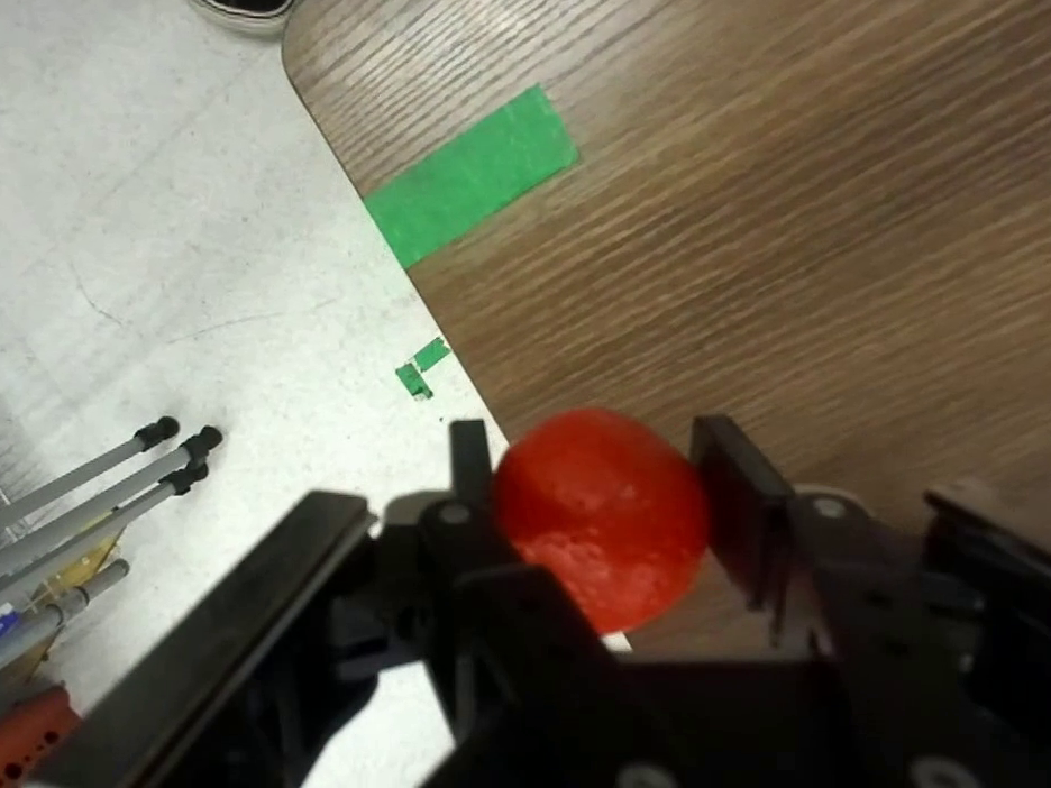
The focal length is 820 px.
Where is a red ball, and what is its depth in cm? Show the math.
Position in the image: (605, 523)
Opposite edges: (530, 432), (687, 591)
Size in pixels = √((687 − 530)² + (591 − 432)²) = 223 px
Real size ≈ 4.2 cm
Distance = focal length × real size / size in pixels = 820 × 4.2 / 223 = 15.4 cm
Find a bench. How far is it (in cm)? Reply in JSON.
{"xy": [858, 262], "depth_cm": 21.2}
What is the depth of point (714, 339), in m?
0.223
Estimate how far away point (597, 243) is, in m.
0.226
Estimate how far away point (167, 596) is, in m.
1.037
